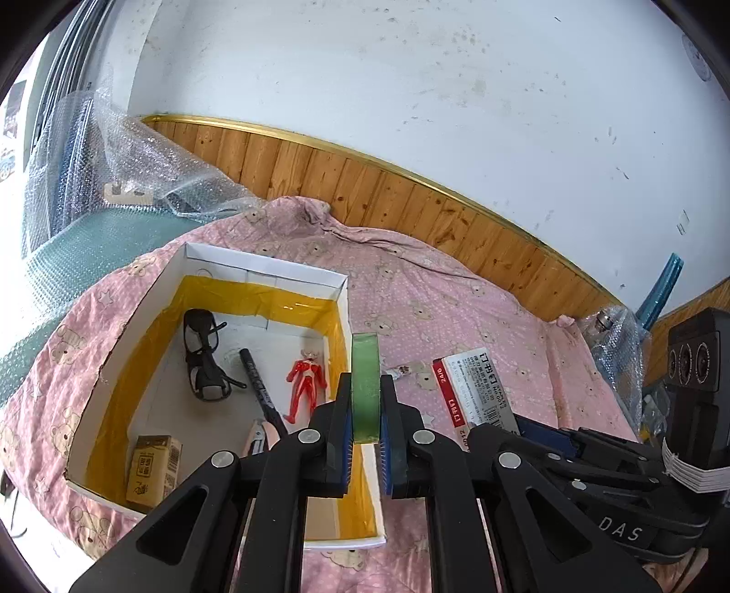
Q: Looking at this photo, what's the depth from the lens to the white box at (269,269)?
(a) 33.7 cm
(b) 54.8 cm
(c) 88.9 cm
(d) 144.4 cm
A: (a)
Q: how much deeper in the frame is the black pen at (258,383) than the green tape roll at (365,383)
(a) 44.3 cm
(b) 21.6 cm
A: (b)
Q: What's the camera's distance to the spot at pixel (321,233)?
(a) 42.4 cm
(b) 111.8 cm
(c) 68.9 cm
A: (c)
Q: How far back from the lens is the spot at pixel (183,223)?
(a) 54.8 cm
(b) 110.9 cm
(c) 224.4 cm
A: (a)
